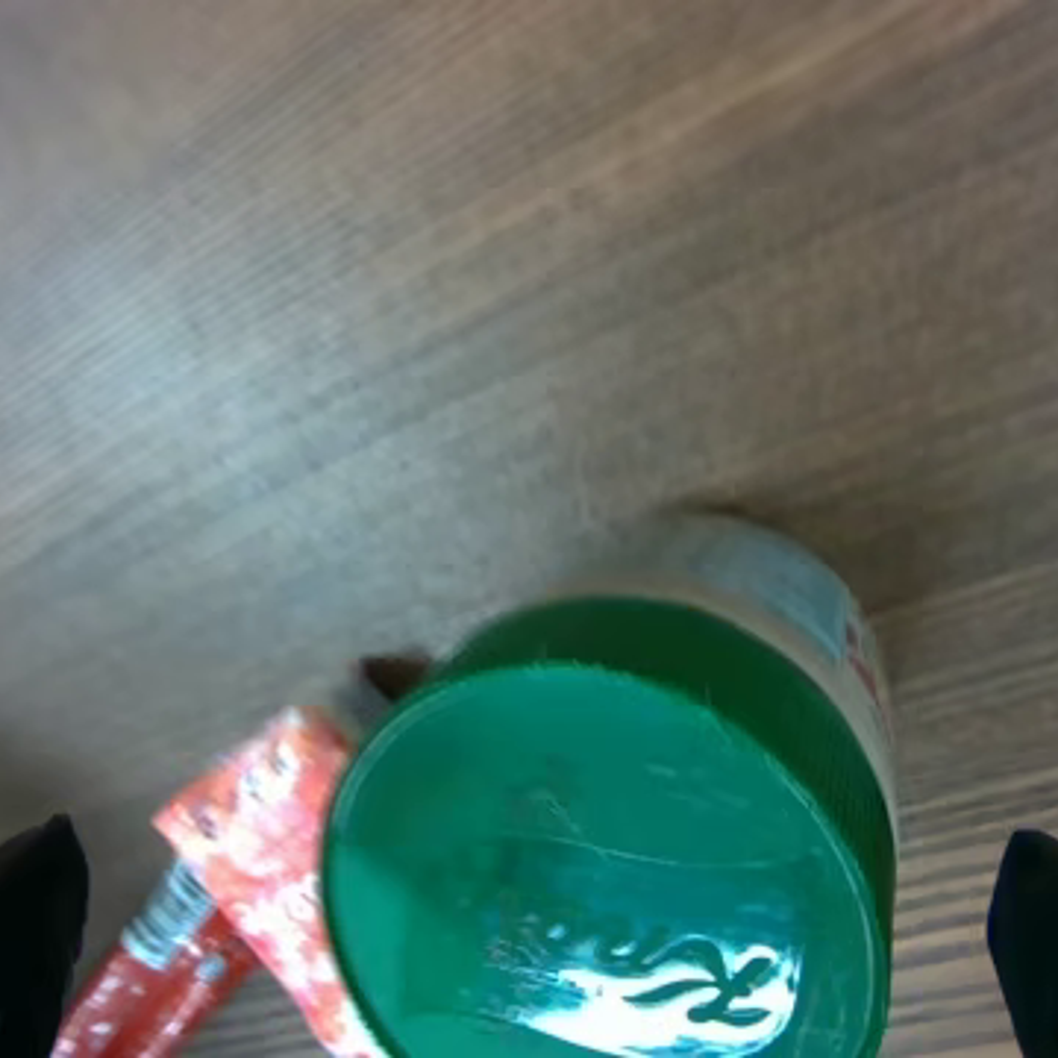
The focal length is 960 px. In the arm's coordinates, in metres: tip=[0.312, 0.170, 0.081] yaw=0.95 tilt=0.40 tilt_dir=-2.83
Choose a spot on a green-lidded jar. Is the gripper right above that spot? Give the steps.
Green-lidded jar: at (615, 841)
Going straight down, the gripper lands at: (559, 837)
Error right in the picture ~ 0.006 m
Error up in the picture ~ 0.000 m
Picture right, in the arm's axes = (cos(yaw), sin(yaw)) = (cos(0.95), sin(0.95)) = (0.582, 0.813)
Picture up, in the arm's axes = (-sin(yaw), cos(yaw)) = (-0.813, 0.582)
Move = error right * picture right + error up * picture up = 0.006 * (0.582, 0.813) + 0.000 * (-0.813, 0.582) = (0.003, 0.005) m
New position = tip + move = (0.312, 0.170) + (0.003, 0.005) = (0.315, 0.175) m
Distance to move = sqrt(0.003**2 + 0.005**2) = 0.006 m
Lined up (within 0.02 m)? 0.006 < 0.02, so yes
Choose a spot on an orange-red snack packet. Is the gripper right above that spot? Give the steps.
Orange-red snack packet: at (242, 824)
Going straight down, the gripper lands at: (559, 837)
Error right in the picture ~ -0.084 m
Error up in the picture ~ -0.043 m
Picture right, in the arm's axes = (cos(yaw), sin(yaw)) = (cos(0.95), sin(0.95)) = (0.582, 0.813)
Picture up, in the arm's axes = (-sin(yaw), cos(yaw)) = (-0.813, 0.582)
Move = error right * picture right + error up * picture up = -0.084 * (0.582, 0.813) + (-0.043) * (-0.813, 0.582) = (-0.014, -0.093) m
New position = tip + move = (0.312, 0.170) + (-0.014, -0.093) = (0.298, 0.077) m
Distance to move = sqrt((-0.014)**2 + (-0.093)**2) = 0.094 m
Lined up (within 0.02 m)? 0.094 >= 0.02, so no
